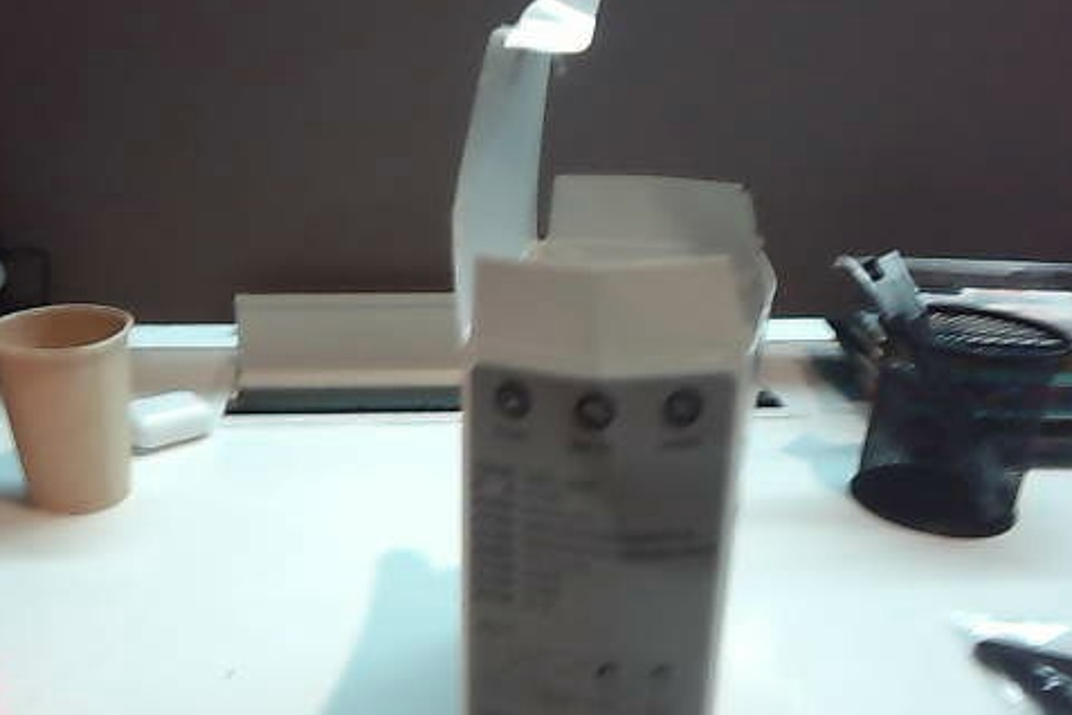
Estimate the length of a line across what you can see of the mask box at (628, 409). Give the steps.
Actual size ≈ 7.5 cm
Opposite edges: (464, 389), (743, 424)
Size in the image = sqrt((743 - 464)^2 + (424 - 389)^2) = 281 px
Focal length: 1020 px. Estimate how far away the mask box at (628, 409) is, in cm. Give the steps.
Depth = focal length * actual size / size in the image = 1020 * 7.5 / 281 = 27.2 cm
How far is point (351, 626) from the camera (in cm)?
44.6
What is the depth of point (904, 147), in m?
0.734
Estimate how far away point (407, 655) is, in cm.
42.7
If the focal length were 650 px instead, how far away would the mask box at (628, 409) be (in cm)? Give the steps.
Depth = focal length * actual size / size in the image = 650 * 7.5 / 281 = 17.3 cm
